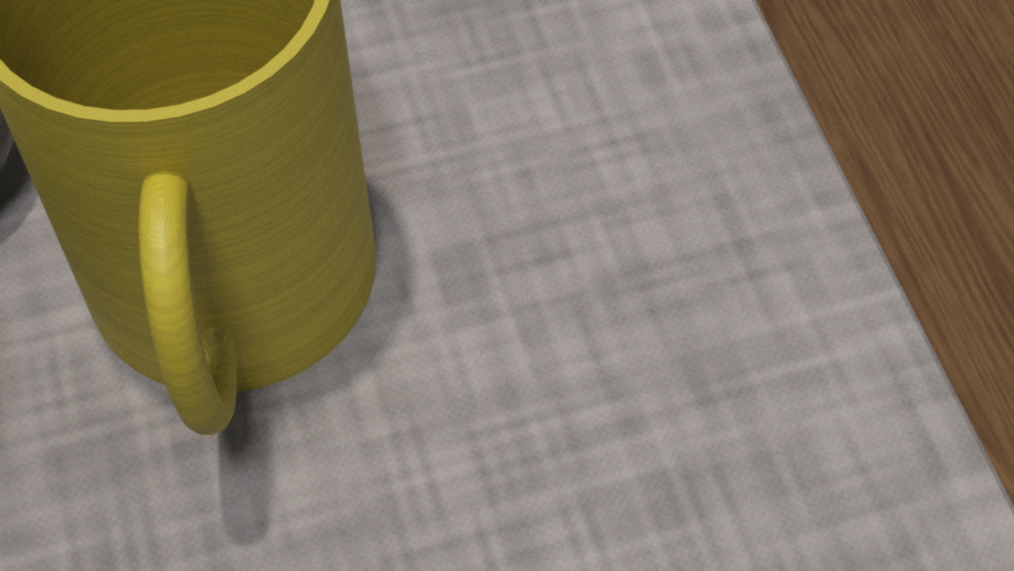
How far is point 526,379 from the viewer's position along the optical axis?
0.422 meters

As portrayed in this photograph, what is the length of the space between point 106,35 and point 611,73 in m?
0.151

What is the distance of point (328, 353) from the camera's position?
1.398 feet

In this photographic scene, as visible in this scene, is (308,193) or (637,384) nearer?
(308,193)

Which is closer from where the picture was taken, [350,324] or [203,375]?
[203,375]

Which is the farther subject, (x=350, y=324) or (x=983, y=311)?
(x=983, y=311)

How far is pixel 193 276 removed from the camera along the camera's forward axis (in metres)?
0.373

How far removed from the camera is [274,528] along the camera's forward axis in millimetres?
400

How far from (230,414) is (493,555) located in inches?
2.90

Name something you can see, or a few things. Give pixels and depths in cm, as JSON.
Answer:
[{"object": "mug", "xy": [204, 163], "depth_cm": 33.9}]

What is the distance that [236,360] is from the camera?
40.7 centimetres

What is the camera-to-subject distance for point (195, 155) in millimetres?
336

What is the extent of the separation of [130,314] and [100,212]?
1.77 inches

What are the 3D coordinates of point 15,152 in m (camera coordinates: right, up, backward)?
(-0.141, 0.038, -0.463)

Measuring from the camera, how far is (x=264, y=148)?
34.5cm

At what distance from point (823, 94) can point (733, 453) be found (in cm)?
101.1

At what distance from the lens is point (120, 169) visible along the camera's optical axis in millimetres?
338

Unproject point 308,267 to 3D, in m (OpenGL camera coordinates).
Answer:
(-0.048, 0.004, -0.390)
